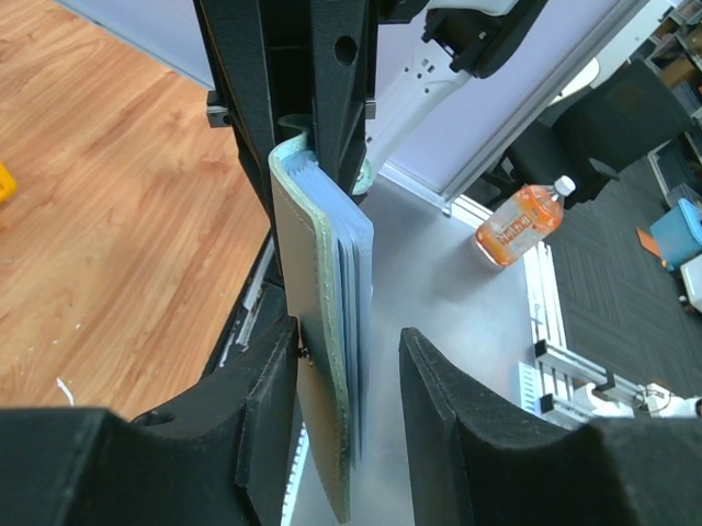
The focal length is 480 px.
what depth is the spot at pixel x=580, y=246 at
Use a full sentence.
The spot at pixel x=580, y=246 lies at roughly 307.0 cm from the camera.
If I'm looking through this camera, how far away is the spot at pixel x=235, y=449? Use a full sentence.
Measured from the camera, the spot at pixel x=235, y=449 is 6.4 cm away.
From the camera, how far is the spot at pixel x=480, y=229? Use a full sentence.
The estimated depth of the spot at pixel x=480, y=229 from the camera is 93.2 cm.
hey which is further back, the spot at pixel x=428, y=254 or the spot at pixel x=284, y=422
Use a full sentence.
Between the spot at pixel x=428, y=254 and the spot at pixel x=284, y=422, the more distant from the lens is the spot at pixel x=428, y=254.
